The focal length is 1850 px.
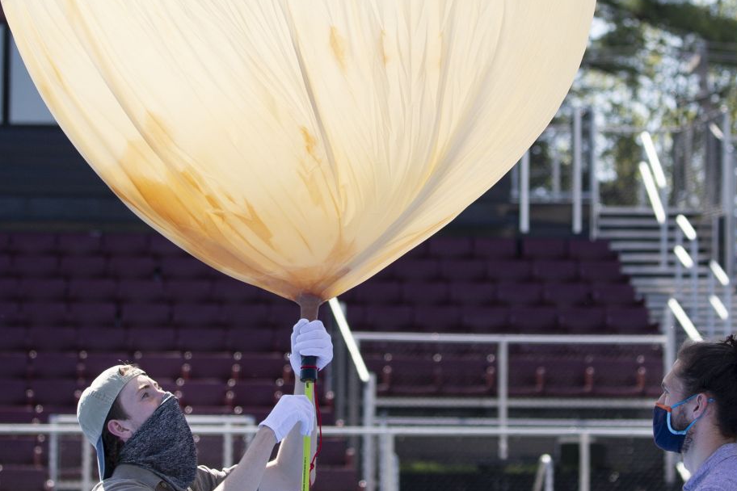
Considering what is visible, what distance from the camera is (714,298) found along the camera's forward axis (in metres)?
16.9

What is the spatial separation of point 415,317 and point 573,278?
2279 mm

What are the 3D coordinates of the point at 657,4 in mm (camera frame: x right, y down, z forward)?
(5269, -4397, 33728)

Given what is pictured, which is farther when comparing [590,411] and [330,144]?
[590,411]

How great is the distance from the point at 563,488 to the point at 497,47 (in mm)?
8382

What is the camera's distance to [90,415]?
4529mm

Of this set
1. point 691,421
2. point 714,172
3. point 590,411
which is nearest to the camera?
point 691,421

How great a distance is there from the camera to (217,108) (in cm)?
440

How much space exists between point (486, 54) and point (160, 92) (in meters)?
0.79

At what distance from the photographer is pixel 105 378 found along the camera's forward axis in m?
4.54

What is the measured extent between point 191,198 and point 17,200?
17276mm

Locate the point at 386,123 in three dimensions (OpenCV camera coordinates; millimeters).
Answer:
(44, -292, 4445)

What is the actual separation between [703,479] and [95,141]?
1.71 metres

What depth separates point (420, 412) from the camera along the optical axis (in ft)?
55.3

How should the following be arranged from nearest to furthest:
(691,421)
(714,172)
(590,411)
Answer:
(691,421) → (590,411) → (714,172)

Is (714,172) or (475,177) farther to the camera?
(714,172)

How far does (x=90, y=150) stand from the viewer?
4.76 meters

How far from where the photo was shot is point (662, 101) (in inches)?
1578

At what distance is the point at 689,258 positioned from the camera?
19.0 meters

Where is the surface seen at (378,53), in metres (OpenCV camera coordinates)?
(0.02, -0.45, 4.37)

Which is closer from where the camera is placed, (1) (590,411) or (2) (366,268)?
(2) (366,268)

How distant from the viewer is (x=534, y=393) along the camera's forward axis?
54.0 ft

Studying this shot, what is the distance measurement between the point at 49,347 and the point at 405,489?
21.4ft
